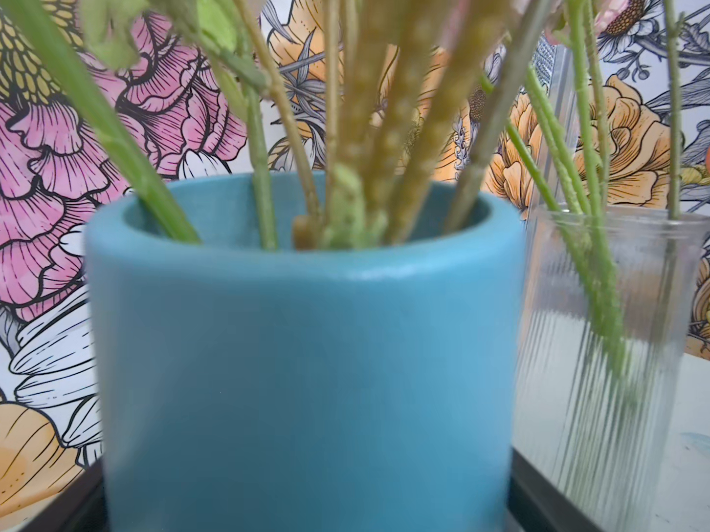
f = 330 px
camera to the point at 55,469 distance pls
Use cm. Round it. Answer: approximately 23 cm
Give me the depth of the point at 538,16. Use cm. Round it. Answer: approximately 6 cm
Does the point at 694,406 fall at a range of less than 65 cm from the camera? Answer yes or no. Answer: yes
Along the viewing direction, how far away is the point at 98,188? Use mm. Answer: approximately 212 mm
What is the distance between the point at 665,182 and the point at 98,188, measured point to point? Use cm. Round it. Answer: approximately 71 cm
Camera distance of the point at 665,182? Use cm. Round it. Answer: approximately 54 cm
